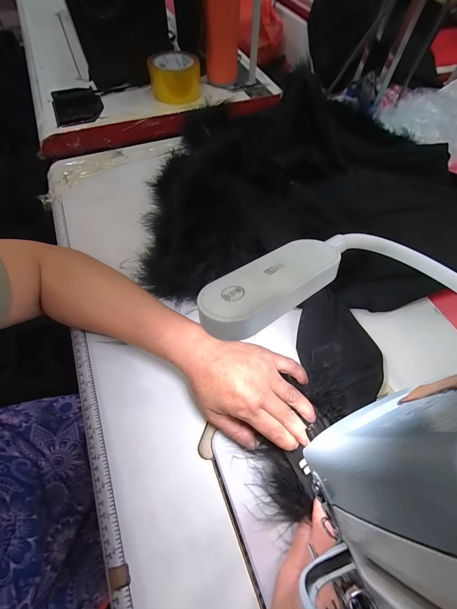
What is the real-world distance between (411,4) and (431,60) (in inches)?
13.10

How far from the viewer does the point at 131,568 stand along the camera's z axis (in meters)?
0.204

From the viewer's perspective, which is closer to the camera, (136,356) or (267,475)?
(267,475)

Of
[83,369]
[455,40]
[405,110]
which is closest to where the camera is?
[83,369]

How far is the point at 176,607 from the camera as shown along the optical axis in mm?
192

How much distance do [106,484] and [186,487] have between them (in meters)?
0.077

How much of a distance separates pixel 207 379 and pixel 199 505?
11.1 cm

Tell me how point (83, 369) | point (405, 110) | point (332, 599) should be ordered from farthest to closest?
1. point (405, 110)
2. point (83, 369)
3. point (332, 599)

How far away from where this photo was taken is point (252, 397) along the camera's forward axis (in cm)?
22.0

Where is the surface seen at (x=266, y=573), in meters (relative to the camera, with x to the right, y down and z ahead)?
(0.031, 0.224, 0.206)

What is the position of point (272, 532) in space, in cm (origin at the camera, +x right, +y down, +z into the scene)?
(3.8, 20.0, 21.7)

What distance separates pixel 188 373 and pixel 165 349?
0.033 metres

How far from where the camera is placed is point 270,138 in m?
0.361

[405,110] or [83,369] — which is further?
[405,110]

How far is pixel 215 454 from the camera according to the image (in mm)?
246

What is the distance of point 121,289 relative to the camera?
262 mm

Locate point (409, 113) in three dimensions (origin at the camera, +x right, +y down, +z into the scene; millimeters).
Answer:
(379, -400, 517)

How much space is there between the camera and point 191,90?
1.794 feet

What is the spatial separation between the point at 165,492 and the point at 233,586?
8.7cm

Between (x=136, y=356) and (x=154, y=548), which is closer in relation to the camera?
(x=154, y=548)

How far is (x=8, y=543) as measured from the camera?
0.923 feet

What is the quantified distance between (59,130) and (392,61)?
27.43 inches

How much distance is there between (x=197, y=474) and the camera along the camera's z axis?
0.235 meters
